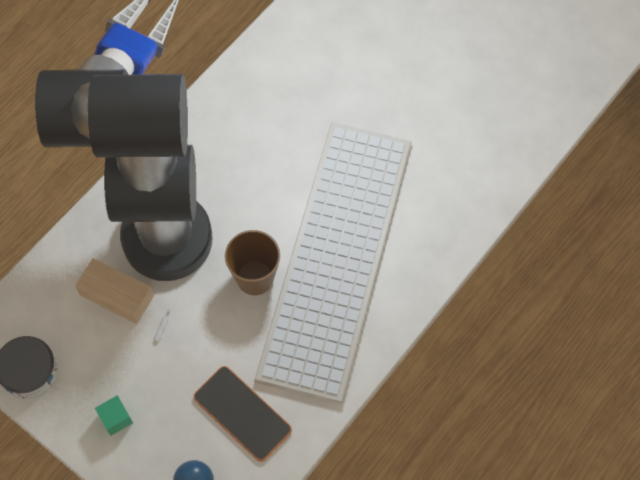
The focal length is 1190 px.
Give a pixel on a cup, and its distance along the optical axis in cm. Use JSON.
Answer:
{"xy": [253, 261], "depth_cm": 177.7}

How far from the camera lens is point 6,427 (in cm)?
248.8

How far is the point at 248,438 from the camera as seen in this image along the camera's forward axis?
1669 mm

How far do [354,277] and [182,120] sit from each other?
1.339 ft

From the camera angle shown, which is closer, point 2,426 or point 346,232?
point 346,232

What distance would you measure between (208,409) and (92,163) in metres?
1.18

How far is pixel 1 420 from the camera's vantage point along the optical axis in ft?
8.18

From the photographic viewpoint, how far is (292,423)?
1686 millimetres

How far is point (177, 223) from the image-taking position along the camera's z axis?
5.478 feet

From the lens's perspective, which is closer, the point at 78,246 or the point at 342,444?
the point at 78,246

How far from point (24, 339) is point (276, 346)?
360 millimetres

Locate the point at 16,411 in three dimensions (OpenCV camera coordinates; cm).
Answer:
(-43.2, 24.4, 169.0)

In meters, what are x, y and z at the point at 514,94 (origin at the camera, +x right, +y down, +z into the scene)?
(0.311, -0.233, 1.897)

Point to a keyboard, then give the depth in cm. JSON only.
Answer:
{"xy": [334, 264], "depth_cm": 176.3}

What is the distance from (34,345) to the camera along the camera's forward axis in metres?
1.69

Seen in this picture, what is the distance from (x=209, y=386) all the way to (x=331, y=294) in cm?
22.3

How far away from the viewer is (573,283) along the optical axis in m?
2.62

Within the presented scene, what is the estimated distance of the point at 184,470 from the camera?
160.5cm

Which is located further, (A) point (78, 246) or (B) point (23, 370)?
(A) point (78, 246)
